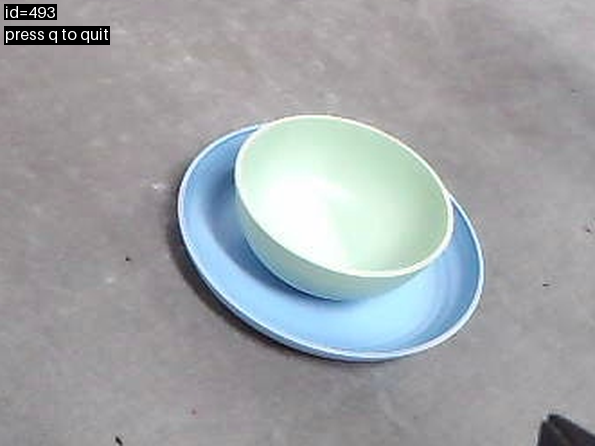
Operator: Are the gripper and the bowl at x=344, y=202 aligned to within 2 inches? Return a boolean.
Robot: False
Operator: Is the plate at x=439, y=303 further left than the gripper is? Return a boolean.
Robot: False
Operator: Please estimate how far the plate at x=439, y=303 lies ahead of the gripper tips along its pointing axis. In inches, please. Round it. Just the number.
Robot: 14
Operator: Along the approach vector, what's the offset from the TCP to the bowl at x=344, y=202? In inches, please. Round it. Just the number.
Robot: 17
